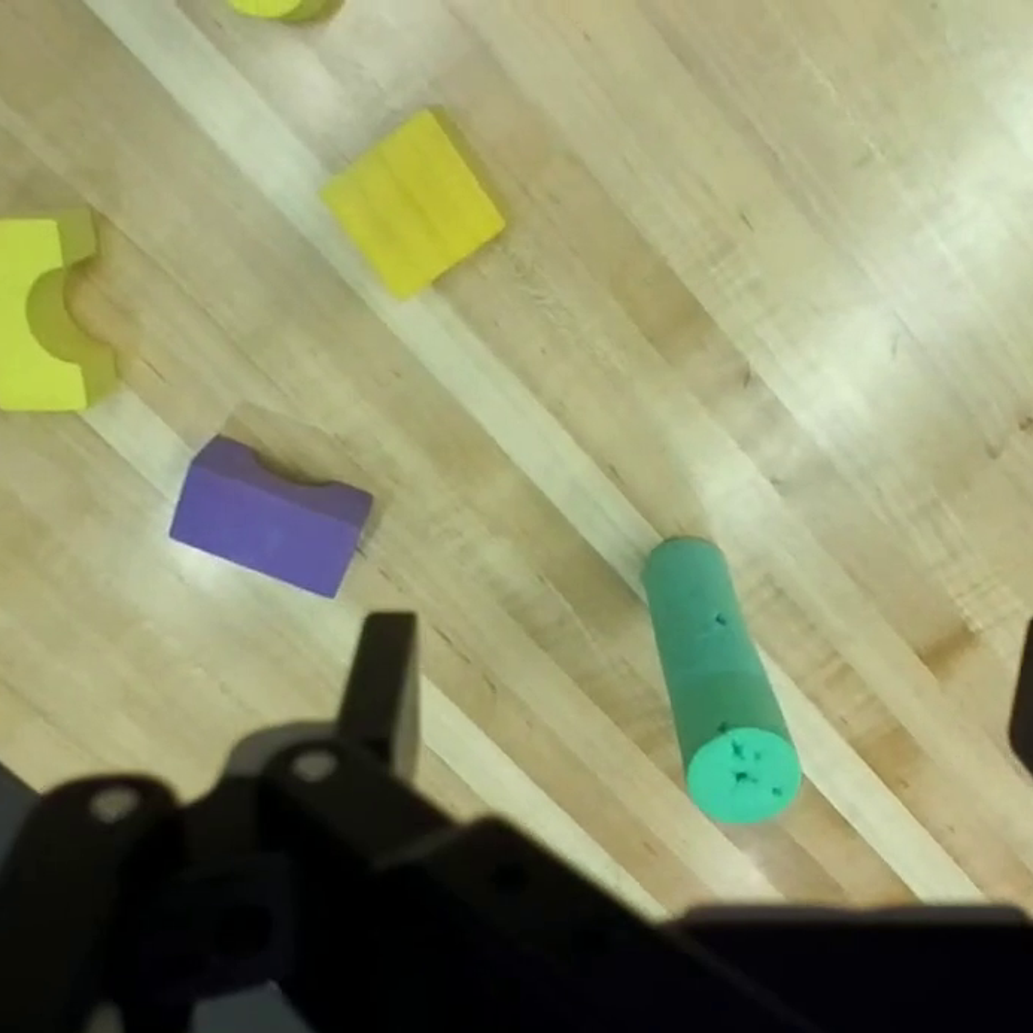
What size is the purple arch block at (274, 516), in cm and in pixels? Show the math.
Physical span ≈ 7.7 cm
Endpoints: (183, 482), (358, 549)
Span in pixels = sqrt((358 - 183)^2 + (549 - 482)^2) = 187 px
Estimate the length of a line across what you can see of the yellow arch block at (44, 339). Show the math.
Physical span ≈ 7.7 cm
Endpoints: (26, 216), (56, 412)
Span in pixels = sqrt((56 - 26)^2 + (412 - 216)^2) = 198 px
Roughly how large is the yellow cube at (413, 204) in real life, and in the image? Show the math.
Physical span ≈ 5.0 cm
Endpoints: (372, 147), (456, 265)
Span in pixels = sqrt((456 - 372)^2 + (265 - 147)^2) = 145 px
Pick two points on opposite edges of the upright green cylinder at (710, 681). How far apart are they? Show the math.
Physical span ≈ 3.7 cm
Endpoints: (666, 691), (766, 670)
Span in pixels = sqrt((766 - 666)^2 + (691 - 670)^2) = 102 px
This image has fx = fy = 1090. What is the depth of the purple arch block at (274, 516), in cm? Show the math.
Distance = focal length * physical span / span in pixels = 1090 * 7.7 / 187 = 44.9 cm
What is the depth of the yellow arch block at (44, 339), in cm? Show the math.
Distance = focal length * physical span / span in pixels = 1090 * 7.7 / 198 = 42.4 cm
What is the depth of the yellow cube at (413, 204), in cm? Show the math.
Distance = focal length * physical span / span in pixels = 1090 * 5.0 / 145 = 37.6 cm
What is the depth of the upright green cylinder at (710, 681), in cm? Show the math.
Distance = focal length * physical span / span in pixels = 1090 * 3.7 / 102 = 39.5 cm
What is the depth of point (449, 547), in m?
0.505
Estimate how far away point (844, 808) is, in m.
0.553
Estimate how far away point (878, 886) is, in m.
0.572
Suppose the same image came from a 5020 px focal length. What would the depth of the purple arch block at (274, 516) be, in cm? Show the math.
Distance = focal length * physical span / span in pixels = 5020 * 7.7 / 187 = 206.7 cm
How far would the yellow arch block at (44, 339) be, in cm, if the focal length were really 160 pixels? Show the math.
Distance = focal length * physical span / span in pixels = 160 * 7.7 / 198 = 6.2 cm
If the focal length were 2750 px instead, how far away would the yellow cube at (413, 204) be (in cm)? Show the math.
Distance = focal length * physical span / span in pixels = 2750 * 5.0 / 145 = 94.8 cm
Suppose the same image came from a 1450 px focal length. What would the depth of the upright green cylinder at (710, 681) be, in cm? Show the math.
Distance = focal length * physical span / span in pixels = 1450 * 3.7 / 102 = 52.6 cm
